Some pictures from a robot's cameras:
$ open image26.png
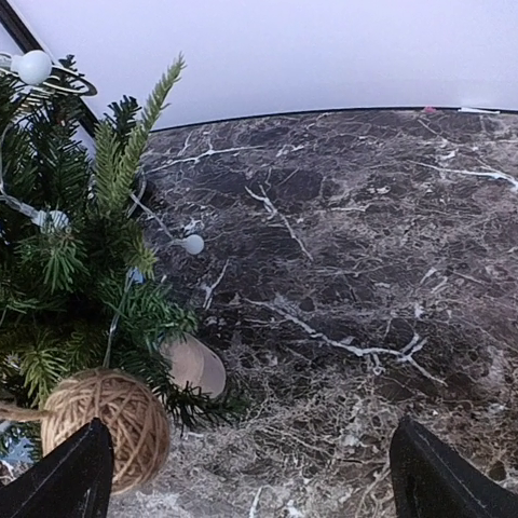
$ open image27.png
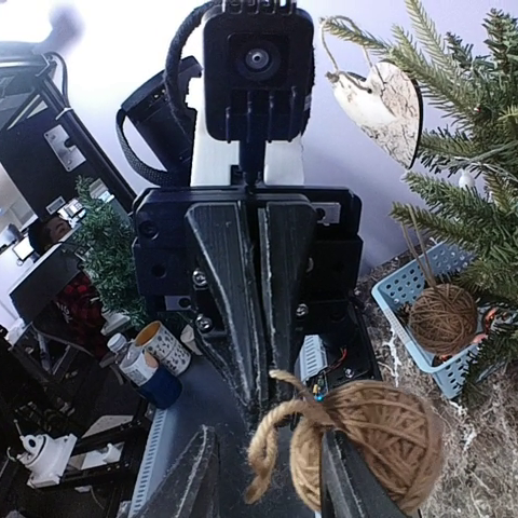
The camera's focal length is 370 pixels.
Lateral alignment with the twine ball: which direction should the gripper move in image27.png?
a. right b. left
a
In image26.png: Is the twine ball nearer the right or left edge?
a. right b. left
b
